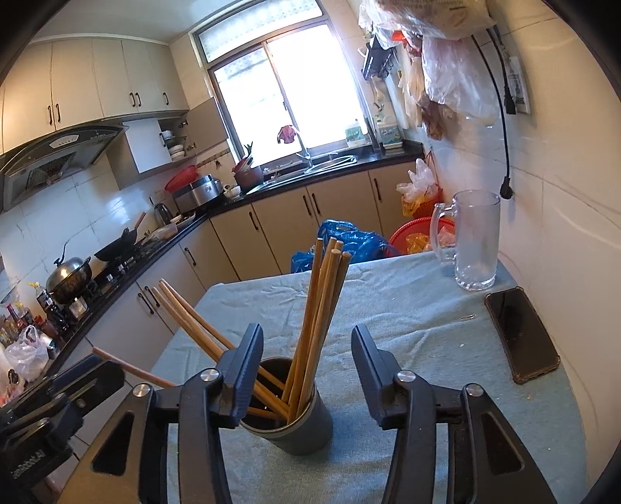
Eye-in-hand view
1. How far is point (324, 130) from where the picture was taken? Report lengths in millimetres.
1658 mm.
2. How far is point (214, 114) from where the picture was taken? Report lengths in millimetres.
1606 mm.
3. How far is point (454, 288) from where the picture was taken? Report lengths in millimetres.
350 mm.
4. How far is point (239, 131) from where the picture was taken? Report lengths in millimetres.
1773 mm.
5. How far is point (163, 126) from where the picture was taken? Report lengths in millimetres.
1514 mm.
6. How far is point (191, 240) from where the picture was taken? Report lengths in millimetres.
1350 mm.
